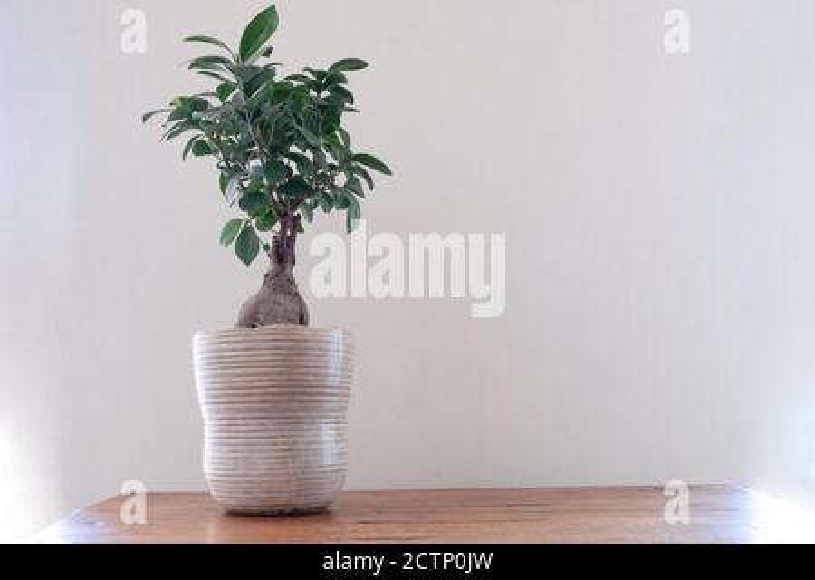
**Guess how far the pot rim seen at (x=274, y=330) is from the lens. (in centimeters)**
133

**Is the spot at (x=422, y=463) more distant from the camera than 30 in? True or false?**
true

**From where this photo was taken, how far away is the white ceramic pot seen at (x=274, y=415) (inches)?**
52

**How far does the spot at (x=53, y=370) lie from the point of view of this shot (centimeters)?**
164

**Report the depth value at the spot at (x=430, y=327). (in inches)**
65

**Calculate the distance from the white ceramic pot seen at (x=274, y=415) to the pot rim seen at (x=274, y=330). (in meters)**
0.08

